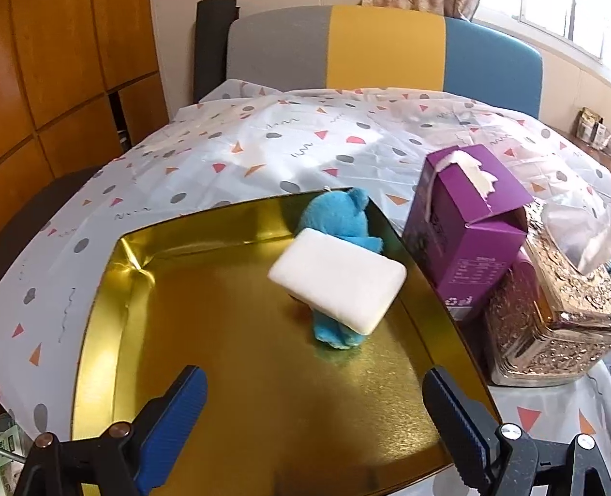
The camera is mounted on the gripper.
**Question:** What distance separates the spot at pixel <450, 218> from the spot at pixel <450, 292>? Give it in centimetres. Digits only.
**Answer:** 6.0

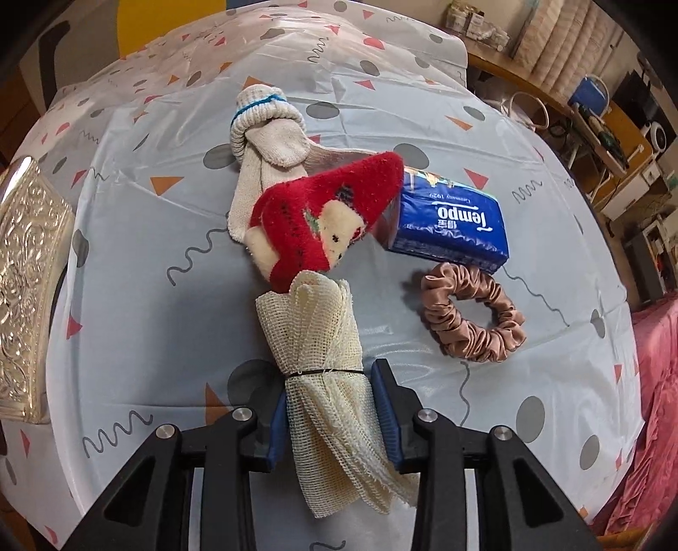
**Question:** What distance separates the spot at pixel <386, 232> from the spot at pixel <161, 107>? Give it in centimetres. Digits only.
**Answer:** 29.5

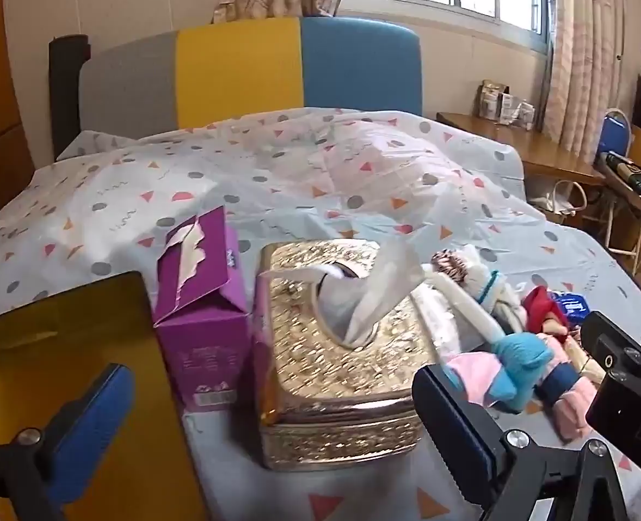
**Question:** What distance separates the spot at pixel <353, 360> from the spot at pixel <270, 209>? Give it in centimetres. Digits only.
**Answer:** 38.2

